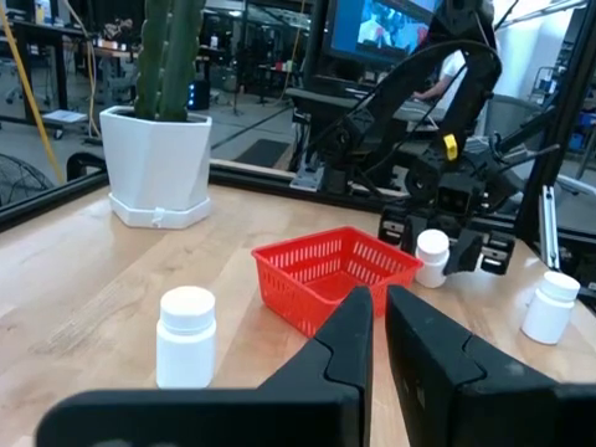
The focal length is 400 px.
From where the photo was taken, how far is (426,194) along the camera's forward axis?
1.920ft

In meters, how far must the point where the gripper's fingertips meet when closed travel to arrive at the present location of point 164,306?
0.208

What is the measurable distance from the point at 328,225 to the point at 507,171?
28.1cm

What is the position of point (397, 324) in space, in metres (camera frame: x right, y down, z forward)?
(0.022, 0.023, 0.088)

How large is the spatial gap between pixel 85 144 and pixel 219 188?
12.159ft

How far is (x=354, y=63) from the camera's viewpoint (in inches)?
45.64

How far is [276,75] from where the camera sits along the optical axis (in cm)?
465.9

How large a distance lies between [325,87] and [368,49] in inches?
6.95

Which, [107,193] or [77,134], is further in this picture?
[77,134]

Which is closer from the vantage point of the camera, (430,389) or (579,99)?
(430,389)

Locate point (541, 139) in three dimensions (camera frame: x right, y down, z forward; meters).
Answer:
(0.419, -0.144, 0.650)

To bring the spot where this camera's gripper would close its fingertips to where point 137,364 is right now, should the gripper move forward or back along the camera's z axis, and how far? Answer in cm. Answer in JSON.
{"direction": "forward", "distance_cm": 21.6}

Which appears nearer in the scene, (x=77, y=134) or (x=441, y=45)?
(x=441, y=45)

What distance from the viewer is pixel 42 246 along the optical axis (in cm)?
47.2

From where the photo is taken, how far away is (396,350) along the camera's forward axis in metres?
0.089

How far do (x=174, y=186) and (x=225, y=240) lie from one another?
94 mm

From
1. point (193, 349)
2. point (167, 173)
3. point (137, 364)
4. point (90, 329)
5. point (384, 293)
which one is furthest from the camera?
point (167, 173)

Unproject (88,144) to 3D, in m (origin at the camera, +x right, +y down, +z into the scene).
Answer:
(-1.924, -0.730, 3.928)

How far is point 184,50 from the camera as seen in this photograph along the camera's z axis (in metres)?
0.506

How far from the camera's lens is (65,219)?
543 mm

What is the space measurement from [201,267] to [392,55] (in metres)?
0.924

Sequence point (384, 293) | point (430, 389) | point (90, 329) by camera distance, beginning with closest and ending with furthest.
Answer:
1. point (430, 389)
2. point (90, 329)
3. point (384, 293)

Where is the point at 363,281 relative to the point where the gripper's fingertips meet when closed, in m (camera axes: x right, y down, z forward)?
(0.058, 0.049, 0.370)

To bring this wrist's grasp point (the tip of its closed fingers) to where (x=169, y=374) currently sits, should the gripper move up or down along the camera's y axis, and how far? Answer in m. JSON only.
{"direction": "down", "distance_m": 0.087}

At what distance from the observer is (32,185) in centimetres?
163.8

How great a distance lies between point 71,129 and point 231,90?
167.7 centimetres

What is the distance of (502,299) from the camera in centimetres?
48.5
